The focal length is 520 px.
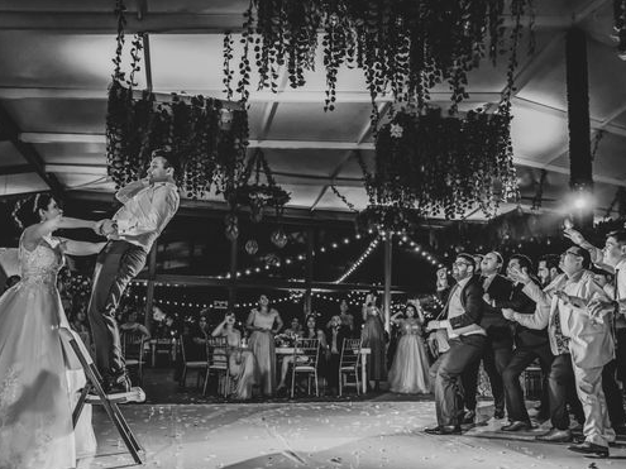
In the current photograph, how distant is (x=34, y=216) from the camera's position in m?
3.46

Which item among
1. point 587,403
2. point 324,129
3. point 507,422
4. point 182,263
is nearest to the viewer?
point 587,403

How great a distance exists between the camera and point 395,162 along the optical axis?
7710 millimetres

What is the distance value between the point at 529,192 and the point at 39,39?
970cm

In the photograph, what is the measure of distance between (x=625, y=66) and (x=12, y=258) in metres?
13.0

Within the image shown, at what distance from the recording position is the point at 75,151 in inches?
398

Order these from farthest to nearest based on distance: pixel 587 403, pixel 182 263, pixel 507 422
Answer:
pixel 182 263
pixel 507 422
pixel 587 403

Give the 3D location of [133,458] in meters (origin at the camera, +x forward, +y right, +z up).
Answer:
(3.20, -1.09, -1.36)

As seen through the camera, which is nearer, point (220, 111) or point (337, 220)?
point (220, 111)

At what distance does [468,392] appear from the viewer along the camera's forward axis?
513 cm

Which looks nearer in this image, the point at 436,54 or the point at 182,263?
the point at 436,54

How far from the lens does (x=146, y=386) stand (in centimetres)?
925

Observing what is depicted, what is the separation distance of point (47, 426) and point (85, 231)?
12.4 metres

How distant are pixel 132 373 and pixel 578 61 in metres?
7.86

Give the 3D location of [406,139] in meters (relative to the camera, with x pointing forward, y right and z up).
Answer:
(7.38, 1.34, 1.35)

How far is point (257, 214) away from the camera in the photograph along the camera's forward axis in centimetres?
933

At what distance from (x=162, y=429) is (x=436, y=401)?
2370mm

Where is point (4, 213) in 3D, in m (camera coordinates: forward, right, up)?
(12.50, -7.05, 0.48)

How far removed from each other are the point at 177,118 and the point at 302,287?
24.3 feet

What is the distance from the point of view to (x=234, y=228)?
1028 centimetres

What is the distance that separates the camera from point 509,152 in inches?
294

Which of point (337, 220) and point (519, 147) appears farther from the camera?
point (337, 220)

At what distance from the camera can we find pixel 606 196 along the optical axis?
1122cm
